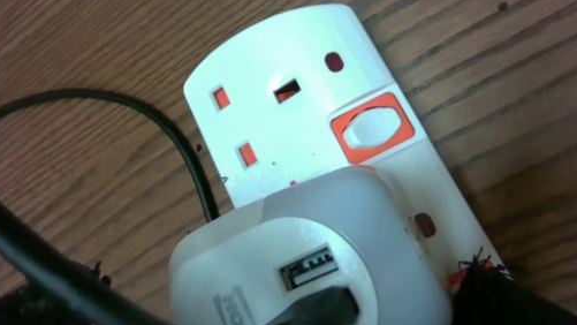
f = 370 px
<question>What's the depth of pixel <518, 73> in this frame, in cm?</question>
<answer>Close to 11.9 centimetres.</answer>
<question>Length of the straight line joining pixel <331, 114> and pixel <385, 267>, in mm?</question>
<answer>About 52 millimetres.</answer>
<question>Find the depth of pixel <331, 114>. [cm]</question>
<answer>Roughly 11.4 centimetres from the viewpoint.</answer>
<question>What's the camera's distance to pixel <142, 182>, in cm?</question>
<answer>17.4 centimetres or so.</answer>
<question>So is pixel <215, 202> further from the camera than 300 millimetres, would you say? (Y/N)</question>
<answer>N</answer>
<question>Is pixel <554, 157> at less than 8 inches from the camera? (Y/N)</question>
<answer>Y</answer>
